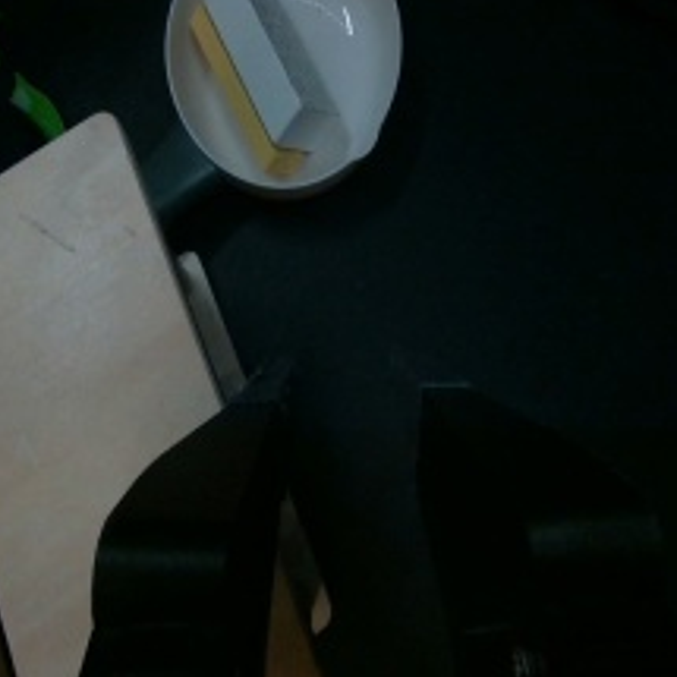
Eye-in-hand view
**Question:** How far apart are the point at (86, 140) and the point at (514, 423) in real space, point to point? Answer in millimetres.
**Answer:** 124 mm.

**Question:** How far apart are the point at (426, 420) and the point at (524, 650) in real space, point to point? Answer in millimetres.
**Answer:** 45 mm.

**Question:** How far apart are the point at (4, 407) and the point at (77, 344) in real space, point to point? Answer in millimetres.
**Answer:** 22 mm.

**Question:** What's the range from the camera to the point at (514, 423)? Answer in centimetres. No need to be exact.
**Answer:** 10 cm.

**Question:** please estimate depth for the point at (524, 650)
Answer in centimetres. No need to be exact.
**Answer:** 8 cm.

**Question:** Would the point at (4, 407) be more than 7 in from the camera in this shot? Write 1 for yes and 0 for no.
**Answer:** 0

